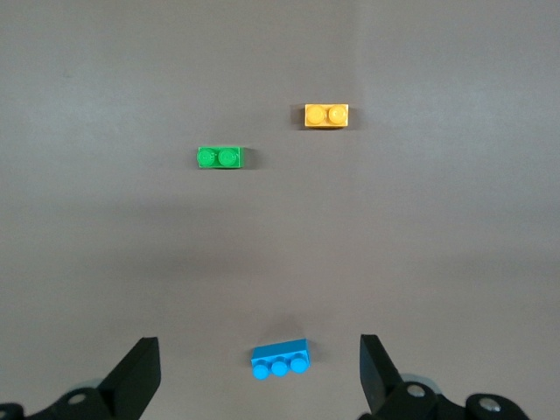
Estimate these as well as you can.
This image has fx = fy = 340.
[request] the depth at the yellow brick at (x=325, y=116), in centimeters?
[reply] 49.2 cm
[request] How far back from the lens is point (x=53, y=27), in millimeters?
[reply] 526 mm
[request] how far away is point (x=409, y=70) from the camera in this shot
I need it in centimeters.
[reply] 50.9 cm
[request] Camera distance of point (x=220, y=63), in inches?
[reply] 20.6 in
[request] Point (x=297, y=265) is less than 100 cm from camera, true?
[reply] yes
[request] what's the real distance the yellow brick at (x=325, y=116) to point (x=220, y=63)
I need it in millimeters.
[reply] 185 mm
